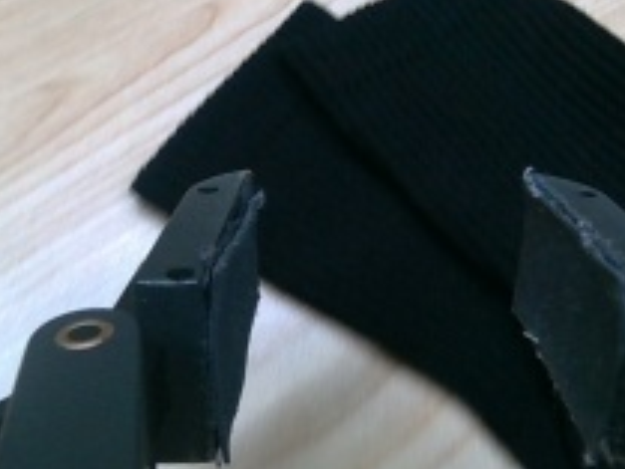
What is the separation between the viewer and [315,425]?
140 millimetres

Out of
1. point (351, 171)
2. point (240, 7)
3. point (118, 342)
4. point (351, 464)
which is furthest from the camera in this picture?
point (240, 7)

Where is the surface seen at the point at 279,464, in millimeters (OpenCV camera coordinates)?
(-7, 47, 137)

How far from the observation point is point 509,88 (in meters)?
0.17

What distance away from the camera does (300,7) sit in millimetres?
185

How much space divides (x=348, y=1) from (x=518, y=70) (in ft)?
0.18

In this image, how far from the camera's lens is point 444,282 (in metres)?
0.15

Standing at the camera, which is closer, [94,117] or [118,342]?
[118,342]

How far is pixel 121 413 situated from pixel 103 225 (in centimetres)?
10.6

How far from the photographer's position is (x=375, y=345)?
14.7 cm

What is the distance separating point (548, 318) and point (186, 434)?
5.2cm

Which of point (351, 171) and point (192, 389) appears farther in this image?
point (351, 171)

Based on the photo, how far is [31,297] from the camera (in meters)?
0.15

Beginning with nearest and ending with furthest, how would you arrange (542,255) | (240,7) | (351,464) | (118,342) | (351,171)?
(118,342) < (542,255) < (351,464) < (351,171) < (240,7)

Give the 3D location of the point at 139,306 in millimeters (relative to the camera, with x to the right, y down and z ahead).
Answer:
(-19, 8, 74)

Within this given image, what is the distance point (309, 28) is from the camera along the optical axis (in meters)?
0.18

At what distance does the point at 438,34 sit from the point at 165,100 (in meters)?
0.08

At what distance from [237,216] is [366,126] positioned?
0.270ft

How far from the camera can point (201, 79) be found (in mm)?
176

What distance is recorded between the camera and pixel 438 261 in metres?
0.15

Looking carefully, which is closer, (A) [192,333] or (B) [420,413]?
(A) [192,333]

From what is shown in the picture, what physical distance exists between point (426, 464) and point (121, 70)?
0.13 m

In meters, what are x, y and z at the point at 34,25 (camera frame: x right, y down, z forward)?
(-0.079, -0.059, 0.181)
